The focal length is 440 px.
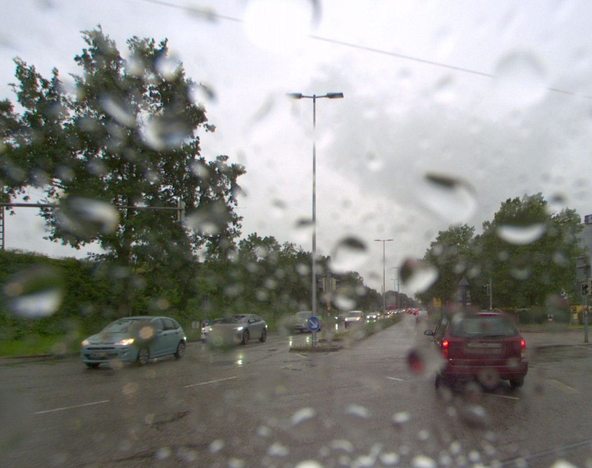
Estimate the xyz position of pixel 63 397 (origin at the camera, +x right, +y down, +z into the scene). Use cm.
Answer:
(-419, 302, 860)

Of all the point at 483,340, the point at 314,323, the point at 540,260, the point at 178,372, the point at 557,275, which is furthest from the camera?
the point at 540,260

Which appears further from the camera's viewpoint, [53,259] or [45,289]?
[53,259]

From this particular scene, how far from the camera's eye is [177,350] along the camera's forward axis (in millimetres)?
15849

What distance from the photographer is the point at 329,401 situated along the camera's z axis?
16456mm

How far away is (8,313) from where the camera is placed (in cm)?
2682

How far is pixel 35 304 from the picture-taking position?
105 feet

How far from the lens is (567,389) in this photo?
6.87 meters

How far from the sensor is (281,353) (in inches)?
674

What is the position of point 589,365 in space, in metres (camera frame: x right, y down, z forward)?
(7.66, 3.31, 9.86)

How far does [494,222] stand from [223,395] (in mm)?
54378

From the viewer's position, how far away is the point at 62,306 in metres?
33.5

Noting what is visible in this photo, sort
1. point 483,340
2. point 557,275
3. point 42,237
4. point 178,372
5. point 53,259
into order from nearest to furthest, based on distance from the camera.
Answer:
1. point 483,340
2. point 178,372
3. point 42,237
4. point 53,259
5. point 557,275

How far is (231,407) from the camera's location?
6.92 m

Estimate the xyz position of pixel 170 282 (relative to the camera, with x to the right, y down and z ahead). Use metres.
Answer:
(-7.86, 3.27, 30.15)

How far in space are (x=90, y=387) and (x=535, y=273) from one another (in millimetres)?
49869

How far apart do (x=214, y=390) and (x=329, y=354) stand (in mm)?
9165

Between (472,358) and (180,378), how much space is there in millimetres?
6787

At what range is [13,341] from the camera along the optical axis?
74.9ft

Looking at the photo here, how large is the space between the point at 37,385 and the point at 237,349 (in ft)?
28.6

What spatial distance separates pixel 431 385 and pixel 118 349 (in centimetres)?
987

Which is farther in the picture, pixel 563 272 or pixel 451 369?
pixel 563 272
